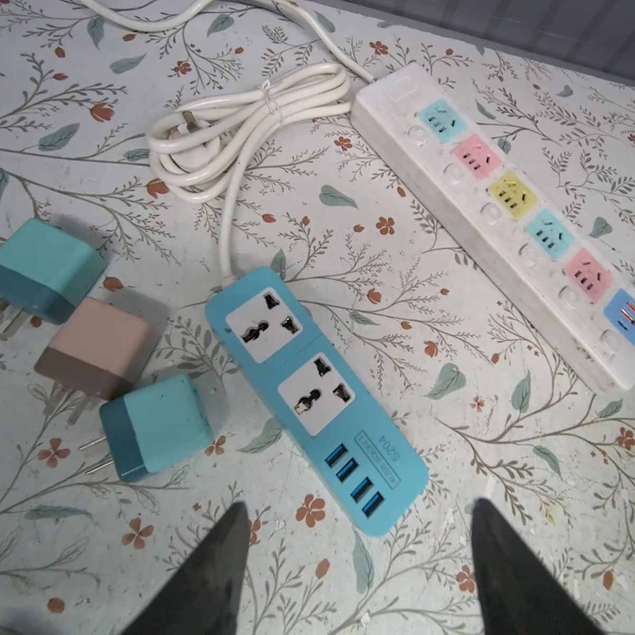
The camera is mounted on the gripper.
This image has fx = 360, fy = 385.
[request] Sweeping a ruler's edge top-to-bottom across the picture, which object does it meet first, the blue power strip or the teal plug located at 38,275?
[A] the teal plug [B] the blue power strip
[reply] [A] the teal plug
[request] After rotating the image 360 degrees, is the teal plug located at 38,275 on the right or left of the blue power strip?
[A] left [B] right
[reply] [A] left
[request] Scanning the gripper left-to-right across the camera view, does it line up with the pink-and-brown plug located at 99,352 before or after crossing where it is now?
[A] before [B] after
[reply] [A] before
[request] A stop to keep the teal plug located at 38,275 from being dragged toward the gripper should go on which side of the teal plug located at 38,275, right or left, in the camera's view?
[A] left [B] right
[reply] [B] right
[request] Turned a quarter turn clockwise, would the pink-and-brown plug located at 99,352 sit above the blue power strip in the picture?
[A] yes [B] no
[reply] [A] yes
